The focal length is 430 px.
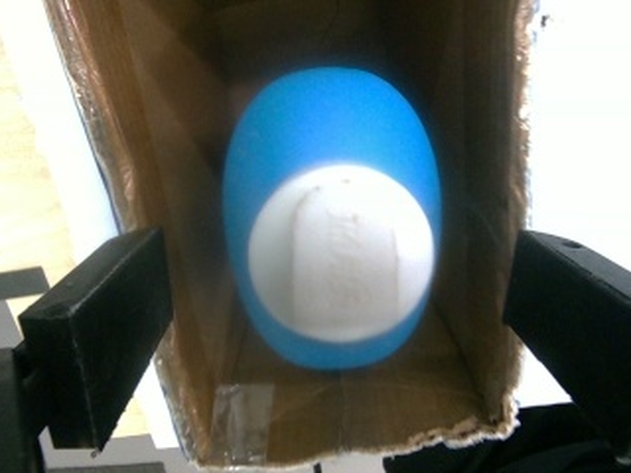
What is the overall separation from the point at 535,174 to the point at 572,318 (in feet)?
0.69

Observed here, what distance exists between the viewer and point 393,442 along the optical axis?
5.06 inches

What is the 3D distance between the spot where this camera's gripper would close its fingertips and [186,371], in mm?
58

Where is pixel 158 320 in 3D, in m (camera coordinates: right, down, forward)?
(-0.034, 0.018, 0.092)

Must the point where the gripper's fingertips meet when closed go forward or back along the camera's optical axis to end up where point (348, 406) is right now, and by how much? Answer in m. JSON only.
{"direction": "forward", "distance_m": 0.029}

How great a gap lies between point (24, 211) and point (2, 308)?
38.62 inches

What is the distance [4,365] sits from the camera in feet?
0.20

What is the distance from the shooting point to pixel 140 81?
0.12 m

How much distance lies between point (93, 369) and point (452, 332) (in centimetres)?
12.0

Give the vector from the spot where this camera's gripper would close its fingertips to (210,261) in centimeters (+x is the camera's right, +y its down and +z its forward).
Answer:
(-4.4, 0.7, 4.6)

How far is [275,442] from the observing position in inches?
5.30

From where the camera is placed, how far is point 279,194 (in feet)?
0.26

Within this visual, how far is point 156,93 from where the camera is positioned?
130 millimetres

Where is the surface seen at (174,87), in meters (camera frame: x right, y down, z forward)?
(-0.050, -0.052, 0.148)

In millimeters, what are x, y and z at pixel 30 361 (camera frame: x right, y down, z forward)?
(-44, 19, 64)

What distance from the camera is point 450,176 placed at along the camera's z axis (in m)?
0.14

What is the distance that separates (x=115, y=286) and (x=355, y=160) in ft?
0.16

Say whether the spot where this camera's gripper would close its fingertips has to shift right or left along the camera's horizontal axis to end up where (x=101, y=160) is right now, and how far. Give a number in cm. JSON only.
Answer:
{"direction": "left", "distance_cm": 5.6}

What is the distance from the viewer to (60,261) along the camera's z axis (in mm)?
304

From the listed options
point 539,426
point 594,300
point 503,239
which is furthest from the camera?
point 539,426

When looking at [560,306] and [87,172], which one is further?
[87,172]

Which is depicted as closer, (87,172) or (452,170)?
(452,170)

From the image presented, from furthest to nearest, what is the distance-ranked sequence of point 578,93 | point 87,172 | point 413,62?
point 87,172, point 578,93, point 413,62

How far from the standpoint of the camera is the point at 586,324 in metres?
0.08

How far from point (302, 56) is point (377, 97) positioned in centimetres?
16.2

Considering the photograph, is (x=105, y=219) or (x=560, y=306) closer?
(x=560, y=306)

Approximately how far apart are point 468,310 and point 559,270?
5.9 cm
